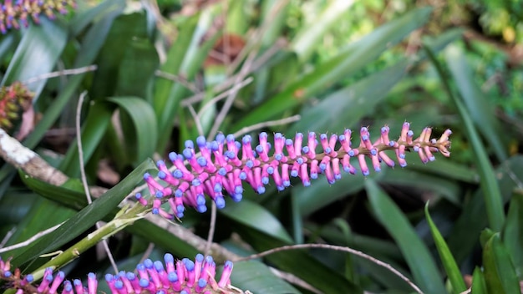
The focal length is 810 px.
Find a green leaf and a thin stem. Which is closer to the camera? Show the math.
Green leaf: pixel (337, 68), depth ≈ 80.0 cm
Thin stem: pixel (62, 73), depth ≈ 62.9 cm
Depths: 62.9 < 80.0
Closer to the camera: thin stem
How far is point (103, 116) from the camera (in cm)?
65.3
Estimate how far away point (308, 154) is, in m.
0.447
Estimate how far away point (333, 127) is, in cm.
73.0
